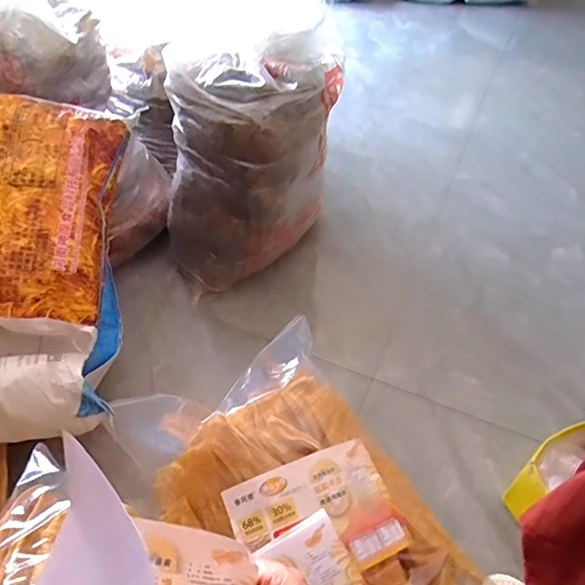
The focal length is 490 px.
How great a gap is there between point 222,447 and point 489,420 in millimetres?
513

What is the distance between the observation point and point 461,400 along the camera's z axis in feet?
2.947

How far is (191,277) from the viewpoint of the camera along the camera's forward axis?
107.5 centimetres

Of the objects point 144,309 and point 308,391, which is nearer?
point 308,391

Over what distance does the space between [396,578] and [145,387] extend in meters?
0.564

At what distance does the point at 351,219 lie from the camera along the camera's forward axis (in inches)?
49.94

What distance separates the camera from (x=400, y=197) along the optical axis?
4.430 ft

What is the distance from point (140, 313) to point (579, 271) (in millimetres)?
1007

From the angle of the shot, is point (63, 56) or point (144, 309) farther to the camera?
point (144, 309)

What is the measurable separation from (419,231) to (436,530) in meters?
0.772

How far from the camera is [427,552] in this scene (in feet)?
1.970

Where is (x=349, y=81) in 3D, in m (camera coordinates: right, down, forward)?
(0.211, -0.783, 1.811)

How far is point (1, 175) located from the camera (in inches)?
28.42

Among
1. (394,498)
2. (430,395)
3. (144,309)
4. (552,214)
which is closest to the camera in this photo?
(394,498)

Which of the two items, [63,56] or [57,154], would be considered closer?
[57,154]

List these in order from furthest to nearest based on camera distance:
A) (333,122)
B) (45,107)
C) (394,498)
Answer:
(333,122) > (45,107) > (394,498)

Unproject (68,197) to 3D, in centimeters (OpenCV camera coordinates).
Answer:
(-33.3, -14.1, 72.9)

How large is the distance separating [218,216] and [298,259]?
0.946ft

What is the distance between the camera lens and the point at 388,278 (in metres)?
1.162

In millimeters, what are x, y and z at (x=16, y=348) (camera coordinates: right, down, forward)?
(-434, 88, 770)

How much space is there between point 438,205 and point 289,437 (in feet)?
3.035

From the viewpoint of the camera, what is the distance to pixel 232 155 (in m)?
0.900

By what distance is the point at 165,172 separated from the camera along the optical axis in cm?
117.3
